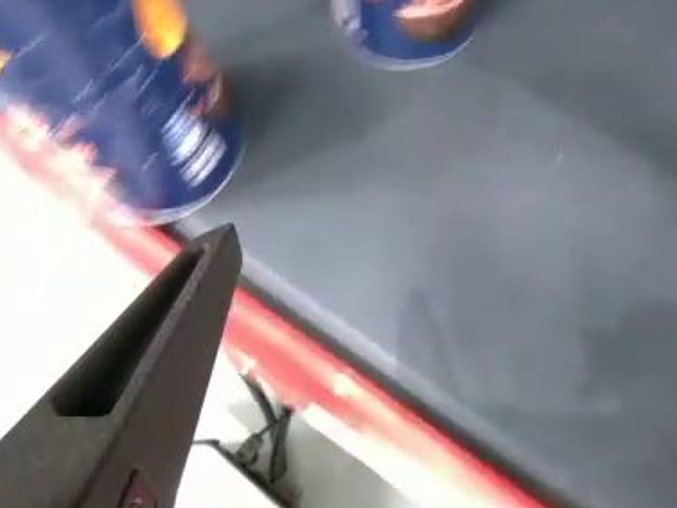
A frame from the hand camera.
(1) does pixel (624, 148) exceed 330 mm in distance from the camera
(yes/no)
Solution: no
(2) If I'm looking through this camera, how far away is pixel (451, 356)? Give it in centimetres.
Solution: It's roughly 18.8 cm from the lens.
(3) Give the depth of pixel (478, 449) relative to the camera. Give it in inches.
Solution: 7.0 in.
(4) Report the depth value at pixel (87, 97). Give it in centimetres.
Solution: Close to 16.0 cm.
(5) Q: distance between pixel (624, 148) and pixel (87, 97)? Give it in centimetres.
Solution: Roughly 17.9 cm in a straight line.
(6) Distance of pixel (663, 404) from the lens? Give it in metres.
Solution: Approximately 0.176 m.
